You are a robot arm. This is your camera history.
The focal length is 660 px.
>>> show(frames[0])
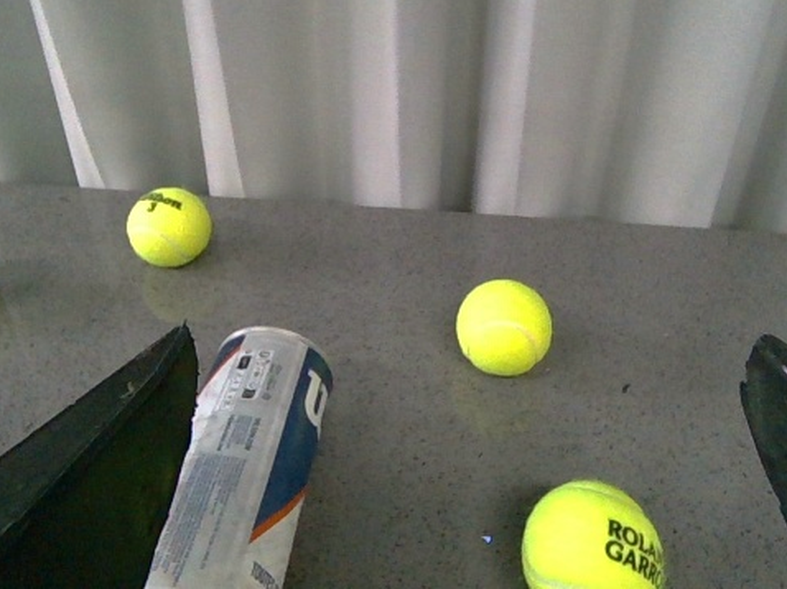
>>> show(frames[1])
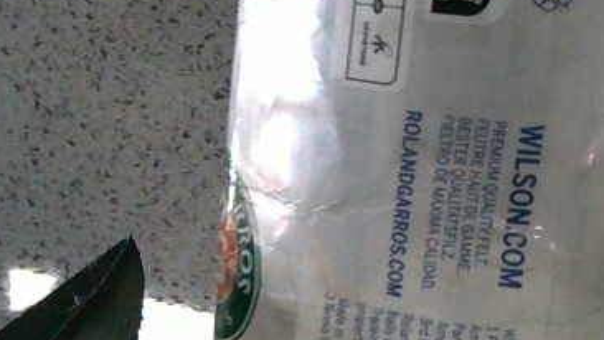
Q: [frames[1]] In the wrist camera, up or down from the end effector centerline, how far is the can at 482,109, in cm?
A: Up 3 cm.
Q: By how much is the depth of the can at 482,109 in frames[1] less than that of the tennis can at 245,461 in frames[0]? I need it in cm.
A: 25 cm.
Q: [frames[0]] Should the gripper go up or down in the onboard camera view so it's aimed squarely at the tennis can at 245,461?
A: Down.
